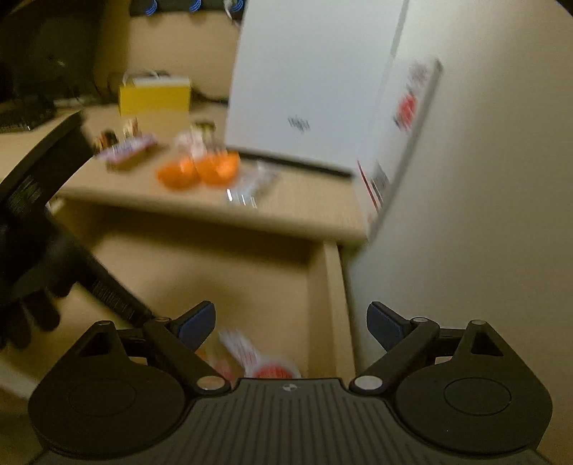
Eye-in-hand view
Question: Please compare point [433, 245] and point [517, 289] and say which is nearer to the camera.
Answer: point [517, 289]

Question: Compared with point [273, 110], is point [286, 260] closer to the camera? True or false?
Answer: false

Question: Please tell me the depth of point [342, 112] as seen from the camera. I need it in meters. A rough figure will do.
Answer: about 0.33 m

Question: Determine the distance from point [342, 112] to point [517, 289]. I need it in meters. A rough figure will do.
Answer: about 0.31 m

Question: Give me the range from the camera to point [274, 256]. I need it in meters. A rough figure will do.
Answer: about 0.43 m

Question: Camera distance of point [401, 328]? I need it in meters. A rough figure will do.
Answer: about 0.09 m

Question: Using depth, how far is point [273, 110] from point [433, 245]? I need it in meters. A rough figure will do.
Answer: about 0.27 m

